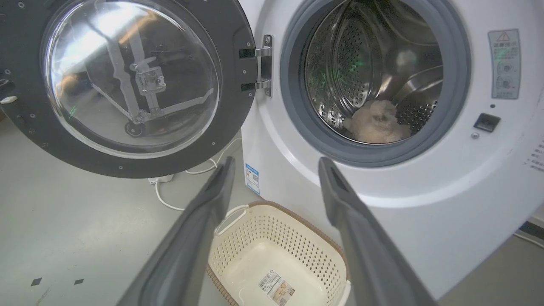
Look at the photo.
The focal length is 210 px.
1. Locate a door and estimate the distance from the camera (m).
(229, 26), 0.395 metres
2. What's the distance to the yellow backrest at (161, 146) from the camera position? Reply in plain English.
I can't find the yellow backrest in this picture.
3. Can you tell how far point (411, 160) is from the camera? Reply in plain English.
Somewhere near 0.352 metres.
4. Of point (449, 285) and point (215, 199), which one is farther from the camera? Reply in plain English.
Point (449, 285) lies farther out.
